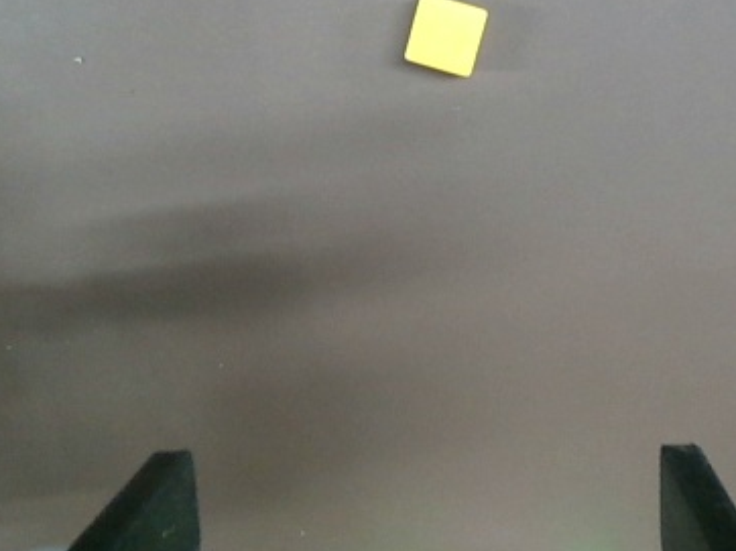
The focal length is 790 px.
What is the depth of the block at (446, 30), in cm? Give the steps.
True span ≈ 5.1 cm
Endpoints: (437, 68), (455, 1)
Span in the image = √((455 - 437)² + (68 - 1)²) = 69 px
Depth = focal length × true span / span in the image = 790 × 5.1 / 69 = 58.4 cm
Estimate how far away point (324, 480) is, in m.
0.707
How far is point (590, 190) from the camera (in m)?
0.650
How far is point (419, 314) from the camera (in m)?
0.672
